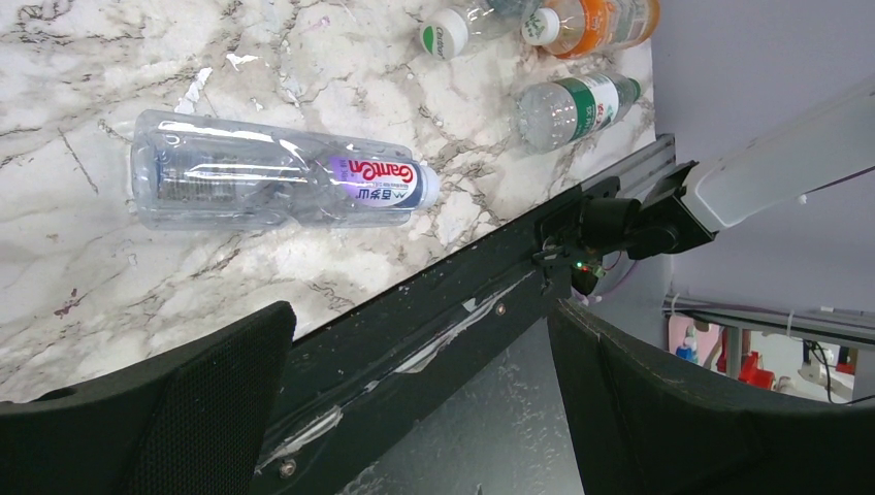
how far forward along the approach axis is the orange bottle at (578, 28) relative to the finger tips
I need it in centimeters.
33.8 centimeters ahead.
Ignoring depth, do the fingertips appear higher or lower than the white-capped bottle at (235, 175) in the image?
In the image, the fingertips appear lower than the white-capped bottle at (235, 175).
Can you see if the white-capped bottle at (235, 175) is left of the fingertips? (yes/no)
Yes
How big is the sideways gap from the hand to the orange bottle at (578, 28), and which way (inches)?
It's 5.4 inches right.
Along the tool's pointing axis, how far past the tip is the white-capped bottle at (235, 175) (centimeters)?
Looks like 8.7 centimeters.
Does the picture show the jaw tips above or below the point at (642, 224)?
The jaw tips appear below the point at (642, 224) in the picture.
